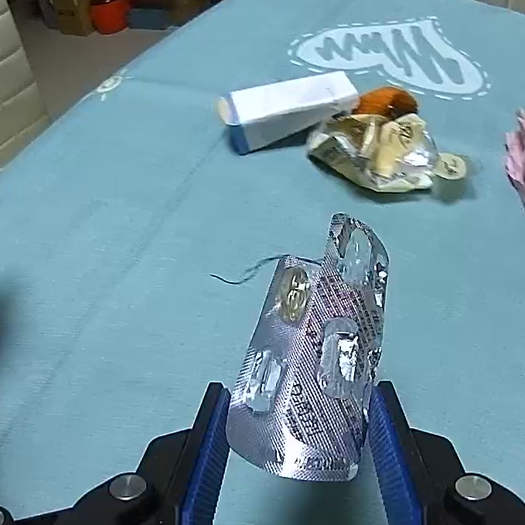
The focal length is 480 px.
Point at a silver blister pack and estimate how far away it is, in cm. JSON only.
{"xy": [297, 419], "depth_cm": 11.4}
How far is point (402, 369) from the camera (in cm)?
20.9
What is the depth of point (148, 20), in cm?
199.2
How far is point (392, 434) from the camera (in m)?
0.095
